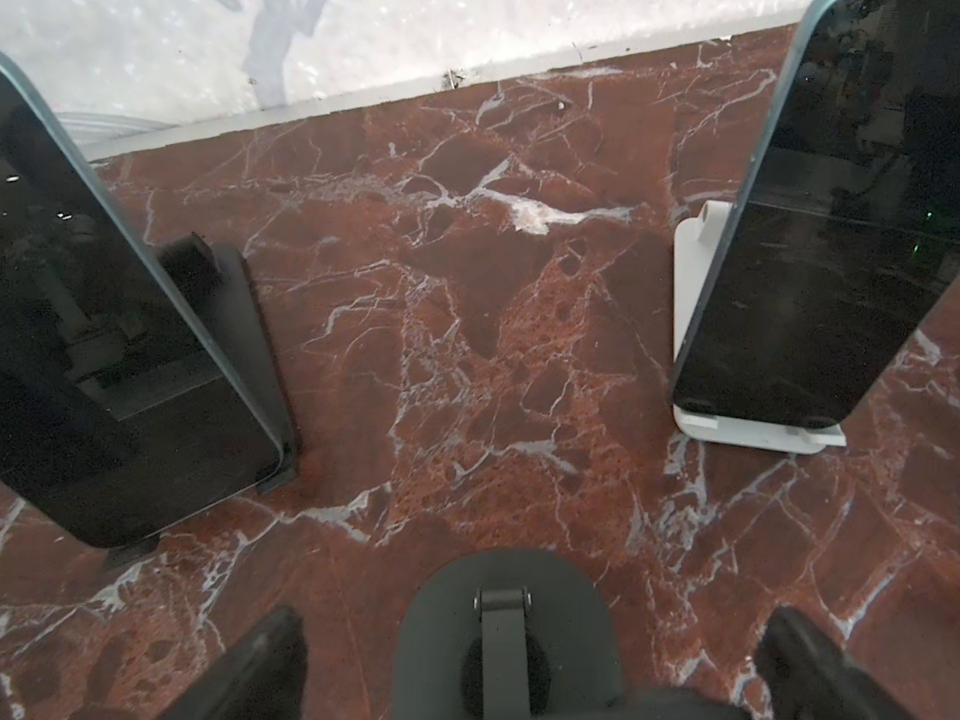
Which of the gripper's sides, left or right, faces away from the phone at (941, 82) from the wrist camera's view?
=> left
Would packing the phone away shrink the tally of items left of the gripper in the camera's view?
=> no
To push the white stand at (697, 234) off the nearer of the photo's left and right edges, which side of it do I poke, left or right?
=> left
Does the part of the white stand at (697, 234) fall inside the right half of the frame?
=> yes
